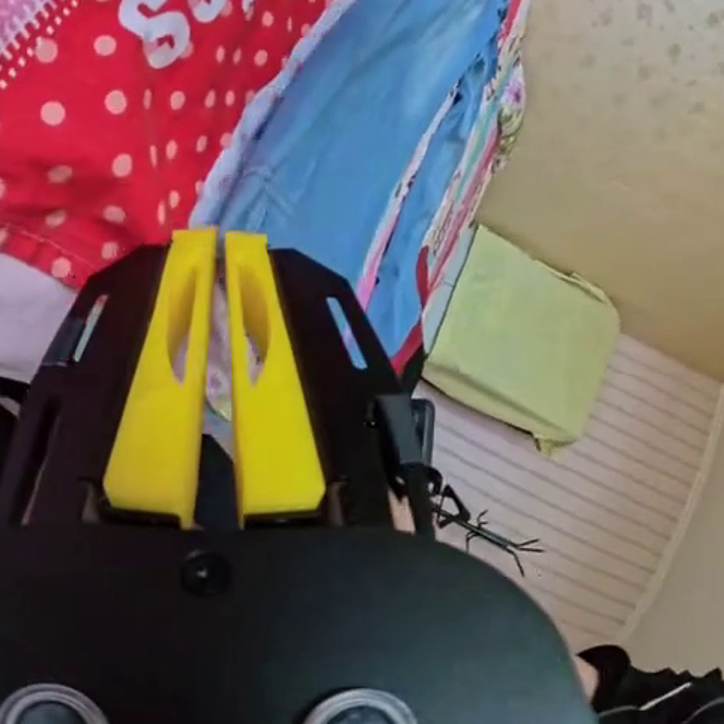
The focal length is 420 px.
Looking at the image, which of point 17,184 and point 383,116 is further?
point 383,116

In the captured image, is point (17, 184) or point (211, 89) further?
point (211, 89)

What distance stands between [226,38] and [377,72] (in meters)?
0.189

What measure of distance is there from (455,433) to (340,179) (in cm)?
261.5

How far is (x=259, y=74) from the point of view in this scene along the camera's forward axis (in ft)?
0.590

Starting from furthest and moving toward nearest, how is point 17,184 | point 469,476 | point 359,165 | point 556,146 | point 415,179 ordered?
point 469,476
point 556,146
point 415,179
point 359,165
point 17,184

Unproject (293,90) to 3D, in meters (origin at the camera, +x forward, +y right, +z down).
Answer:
(0.212, -0.033, -0.157)

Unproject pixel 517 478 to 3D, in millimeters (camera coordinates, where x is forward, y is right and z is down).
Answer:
(2729, 1012, 765)

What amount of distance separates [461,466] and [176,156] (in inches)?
109.98

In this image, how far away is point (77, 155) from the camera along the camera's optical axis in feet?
0.328

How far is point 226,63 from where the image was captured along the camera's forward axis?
0.152m

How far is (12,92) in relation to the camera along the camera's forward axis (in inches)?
2.91

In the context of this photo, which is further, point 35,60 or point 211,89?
point 211,89

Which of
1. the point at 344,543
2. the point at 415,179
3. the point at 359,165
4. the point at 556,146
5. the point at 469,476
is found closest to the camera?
the point at 344,543

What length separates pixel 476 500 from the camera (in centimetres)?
271.0

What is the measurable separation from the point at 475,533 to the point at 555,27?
2685 mm

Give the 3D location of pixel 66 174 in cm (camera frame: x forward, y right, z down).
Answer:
(10.1, -9.2, -5.6)

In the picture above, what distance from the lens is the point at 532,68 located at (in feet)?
5.036

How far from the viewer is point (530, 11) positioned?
4.142ft

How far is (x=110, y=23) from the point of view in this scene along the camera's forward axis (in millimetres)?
91

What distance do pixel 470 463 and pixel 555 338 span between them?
0.900 metres

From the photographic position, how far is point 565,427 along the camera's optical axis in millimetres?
2549

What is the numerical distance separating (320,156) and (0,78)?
218 mm
